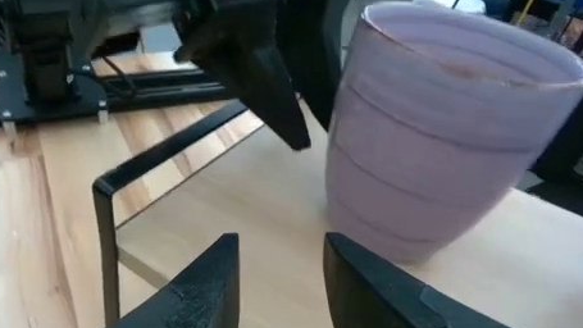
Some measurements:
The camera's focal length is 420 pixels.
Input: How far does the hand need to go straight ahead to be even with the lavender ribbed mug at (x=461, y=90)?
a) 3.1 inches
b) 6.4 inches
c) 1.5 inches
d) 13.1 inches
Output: c) 1.5 inches
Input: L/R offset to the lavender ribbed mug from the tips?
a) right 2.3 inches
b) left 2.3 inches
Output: a) right 2.3 inches
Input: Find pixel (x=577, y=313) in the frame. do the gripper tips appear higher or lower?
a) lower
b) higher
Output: b) higher
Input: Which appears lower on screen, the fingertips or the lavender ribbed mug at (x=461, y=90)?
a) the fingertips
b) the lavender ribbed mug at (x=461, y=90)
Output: a) the fingertips
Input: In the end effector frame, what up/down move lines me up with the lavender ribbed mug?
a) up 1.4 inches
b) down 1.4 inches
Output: a) up 1.4 inches
